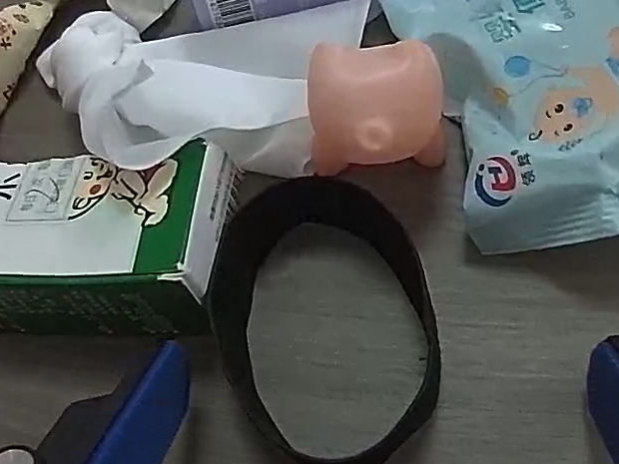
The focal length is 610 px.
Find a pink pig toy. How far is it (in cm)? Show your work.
Position in the image: (370, 101)
Edge pixels: (309, 110), (441, 104)
Size in pixels = sqrt((441 - 309)^2 + (110 - 104)^2) = 132 px
Actual size: about 2.8 cm
Distance from the camera = focal length * actual size / size in pixels = 610 * 2.8 / 132 = 12.9 cm
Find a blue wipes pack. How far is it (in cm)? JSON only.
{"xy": [592, 132], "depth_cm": 13.0}
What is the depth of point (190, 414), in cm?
12.3
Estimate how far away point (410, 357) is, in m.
0.129
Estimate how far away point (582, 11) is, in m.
0.146
